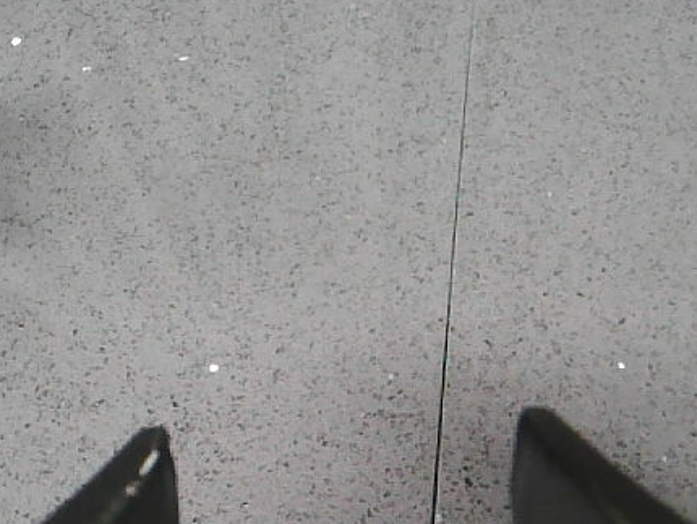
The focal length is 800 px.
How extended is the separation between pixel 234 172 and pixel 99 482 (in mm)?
325

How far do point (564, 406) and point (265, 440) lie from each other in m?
0.13

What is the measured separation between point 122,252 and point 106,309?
0.099 feet

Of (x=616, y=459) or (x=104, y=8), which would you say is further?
(x=104, y=8)

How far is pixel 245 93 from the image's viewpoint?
0.43 m

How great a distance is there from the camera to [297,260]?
38.8 centimetres

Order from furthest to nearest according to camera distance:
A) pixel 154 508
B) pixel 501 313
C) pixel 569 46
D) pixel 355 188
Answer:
pixel 569 46
pixel 355 188
pixel 501 313
pixel 154 508

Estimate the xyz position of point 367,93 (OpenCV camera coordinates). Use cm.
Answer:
(1.0, -9.0, 42.8)

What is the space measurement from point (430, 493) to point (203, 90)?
9.44 inches

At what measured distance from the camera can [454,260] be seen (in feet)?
1.27

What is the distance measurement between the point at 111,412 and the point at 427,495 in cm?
14.5

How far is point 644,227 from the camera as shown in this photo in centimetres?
39.0

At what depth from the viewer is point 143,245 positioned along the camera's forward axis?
39.3 cm

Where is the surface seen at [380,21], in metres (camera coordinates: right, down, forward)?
(0.018, -0.134, 0.447)

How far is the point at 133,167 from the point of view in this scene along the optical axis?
0.41 metres

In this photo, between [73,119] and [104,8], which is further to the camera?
[104,8]

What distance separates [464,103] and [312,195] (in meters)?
0.10

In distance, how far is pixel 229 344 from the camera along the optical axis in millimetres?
371

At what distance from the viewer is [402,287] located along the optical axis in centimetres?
38.1

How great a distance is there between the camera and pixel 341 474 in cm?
34.6

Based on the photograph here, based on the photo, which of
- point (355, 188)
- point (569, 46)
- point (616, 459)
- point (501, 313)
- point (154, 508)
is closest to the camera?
point (154, 508)

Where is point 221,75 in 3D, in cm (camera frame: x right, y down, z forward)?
(-6.9, -10.2, 43.5)

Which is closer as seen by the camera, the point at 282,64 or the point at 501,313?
the point at 501,313
